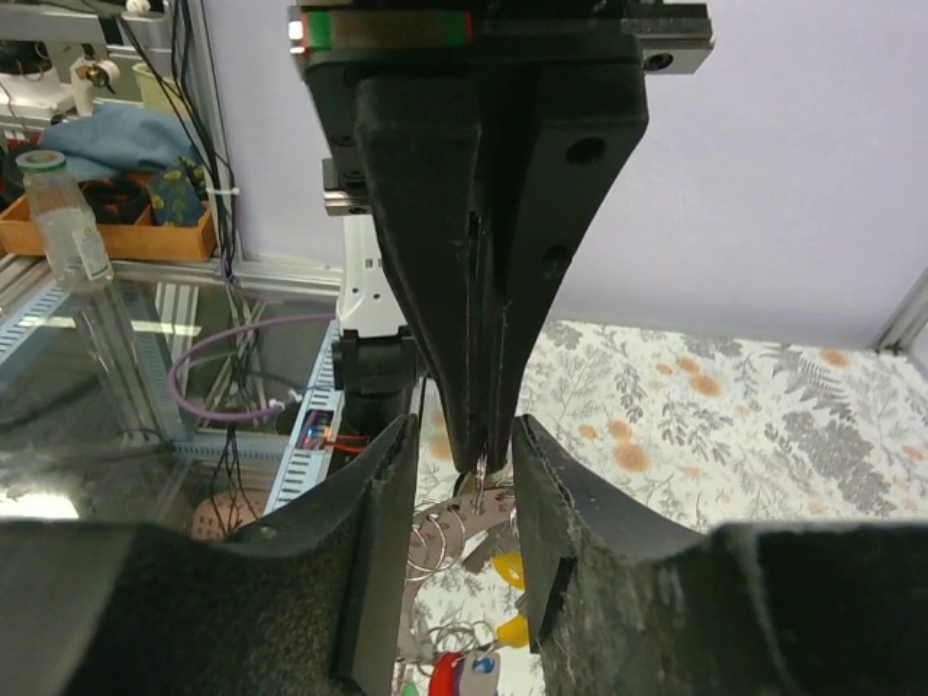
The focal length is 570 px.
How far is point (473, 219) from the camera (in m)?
0.126
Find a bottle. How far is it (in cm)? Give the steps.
Location: (63, 216)
Opposite edges: (38, 151), (91, 290)
Size in pixels = sqrt((91 - 38)^2 + (290 - 151)^2) = 149 px
Real size ≈ 16.9 cm
Depth = focal length * real size / size in pixels = 570 * 16.9 / 149 = 64.7 cm
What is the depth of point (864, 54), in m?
0.639
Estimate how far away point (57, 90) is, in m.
1.092
